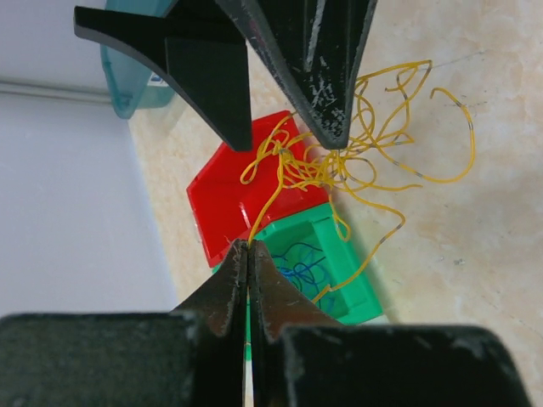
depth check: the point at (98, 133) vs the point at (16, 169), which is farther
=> the point at (98, 133)
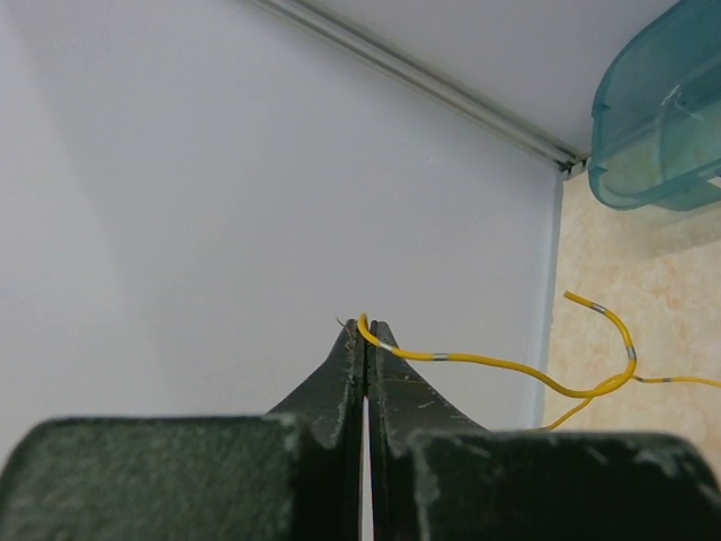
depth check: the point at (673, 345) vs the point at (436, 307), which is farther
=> the point at (436, 307)
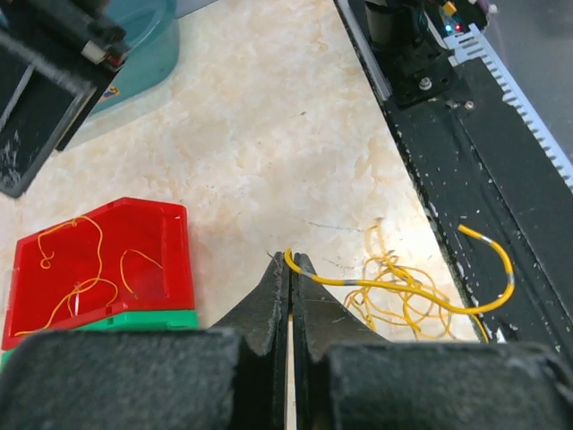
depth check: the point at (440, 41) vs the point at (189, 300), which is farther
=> the point at (440, 41)
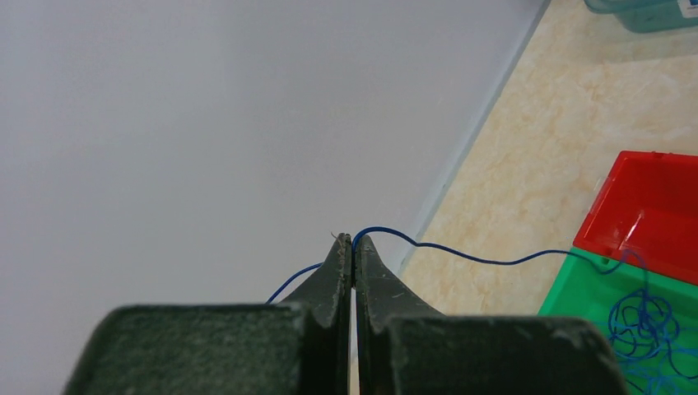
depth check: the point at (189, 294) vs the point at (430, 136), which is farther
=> the point at (430, 136)
